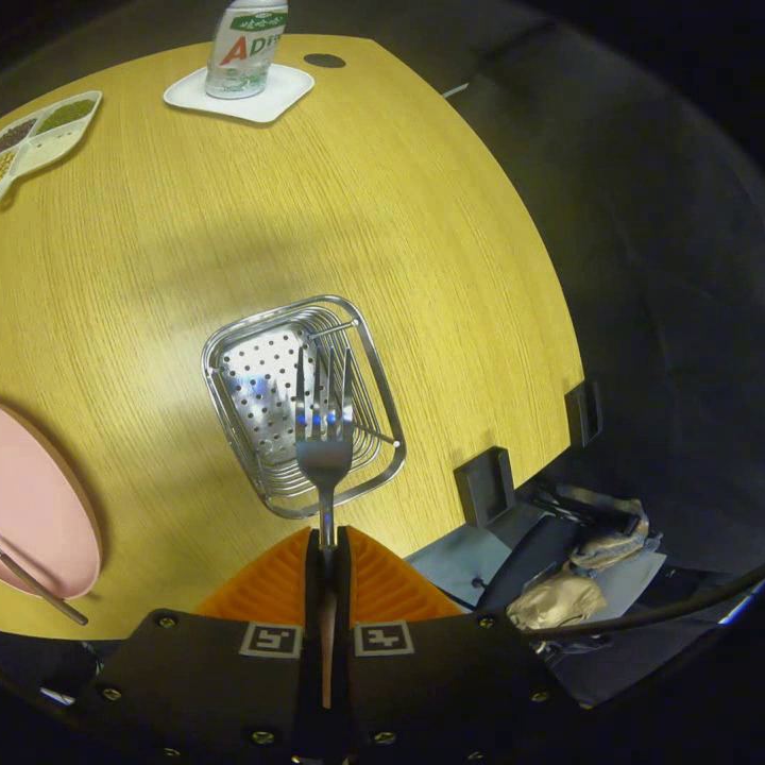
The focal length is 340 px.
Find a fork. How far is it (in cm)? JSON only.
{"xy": [312, 444], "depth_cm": 14.5}
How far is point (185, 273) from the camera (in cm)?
22.5
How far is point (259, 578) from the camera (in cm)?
9.5
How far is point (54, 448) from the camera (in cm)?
17.9
